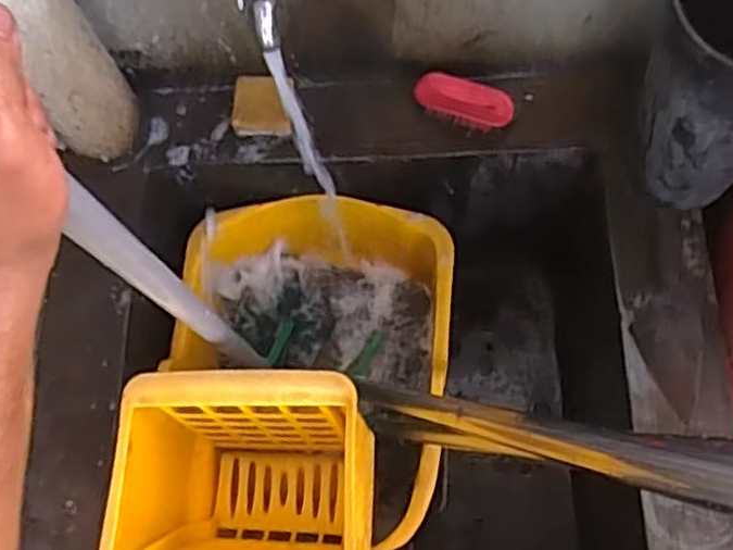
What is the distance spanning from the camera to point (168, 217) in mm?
1124

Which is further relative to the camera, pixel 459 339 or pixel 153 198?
pixel 459 339

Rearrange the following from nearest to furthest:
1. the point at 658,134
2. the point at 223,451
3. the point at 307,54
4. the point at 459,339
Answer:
the point at 658,134, the point at 223,451, the point at 307,54, the point at 459,339

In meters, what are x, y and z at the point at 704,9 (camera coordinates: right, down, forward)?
(0.389, -0.307, 0.856)

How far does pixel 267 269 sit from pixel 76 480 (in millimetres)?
440

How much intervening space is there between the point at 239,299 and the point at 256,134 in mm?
281

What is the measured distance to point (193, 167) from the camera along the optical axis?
1.089 metres

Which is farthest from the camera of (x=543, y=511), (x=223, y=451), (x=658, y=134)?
(x=543, y=511)

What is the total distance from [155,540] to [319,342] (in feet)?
1.631

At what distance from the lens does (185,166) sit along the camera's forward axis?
108.1 centimetres

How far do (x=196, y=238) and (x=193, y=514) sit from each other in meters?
0.414

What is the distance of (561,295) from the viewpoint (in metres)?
1.385

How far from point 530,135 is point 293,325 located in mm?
472

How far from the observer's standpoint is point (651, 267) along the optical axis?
0.944 metres

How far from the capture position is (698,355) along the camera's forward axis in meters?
0.857

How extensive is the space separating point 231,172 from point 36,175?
2.685 feet

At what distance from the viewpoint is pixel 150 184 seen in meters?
1.107

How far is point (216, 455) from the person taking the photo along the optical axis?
938 millimetres

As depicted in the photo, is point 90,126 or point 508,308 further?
point 508,308

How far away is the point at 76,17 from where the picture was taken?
87.6 cm

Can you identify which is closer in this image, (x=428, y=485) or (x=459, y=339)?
(x=428, y=485)

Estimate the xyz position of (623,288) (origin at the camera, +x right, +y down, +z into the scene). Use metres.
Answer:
(0.325, 0.017, 0.943)

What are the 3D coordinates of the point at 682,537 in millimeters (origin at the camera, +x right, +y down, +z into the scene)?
(350, 291, 825)
